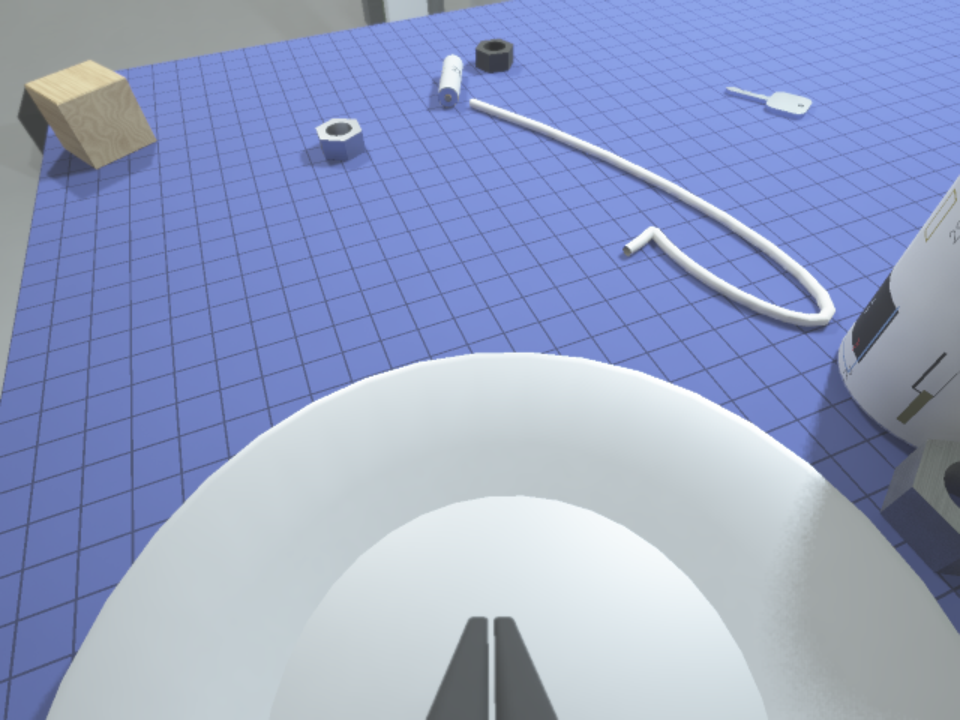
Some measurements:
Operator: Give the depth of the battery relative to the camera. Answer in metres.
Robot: 0.382 metres
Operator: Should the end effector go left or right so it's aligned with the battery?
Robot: Left
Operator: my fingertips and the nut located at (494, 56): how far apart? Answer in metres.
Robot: 0.411 metres
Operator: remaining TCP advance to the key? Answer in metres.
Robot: 0.338 metres
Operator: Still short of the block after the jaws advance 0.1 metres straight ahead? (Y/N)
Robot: Y
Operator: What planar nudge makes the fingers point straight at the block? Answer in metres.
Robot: 0.233 metres left, 0.093 metres up
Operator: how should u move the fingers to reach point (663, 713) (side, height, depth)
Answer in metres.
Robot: 0.049 metres right, 0.067 metres down, 0.034 metres forward
